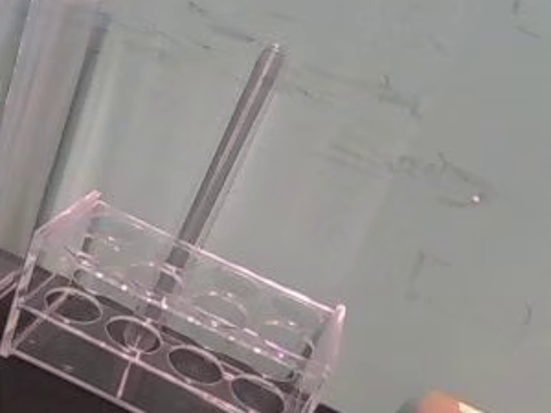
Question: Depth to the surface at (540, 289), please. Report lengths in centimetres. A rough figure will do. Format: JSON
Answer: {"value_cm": 39}

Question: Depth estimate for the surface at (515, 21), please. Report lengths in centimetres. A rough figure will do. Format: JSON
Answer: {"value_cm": 36}

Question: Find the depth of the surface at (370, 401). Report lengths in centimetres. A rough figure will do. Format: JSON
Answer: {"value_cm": 43}

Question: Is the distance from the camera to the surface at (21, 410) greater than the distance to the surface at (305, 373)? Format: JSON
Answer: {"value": false}

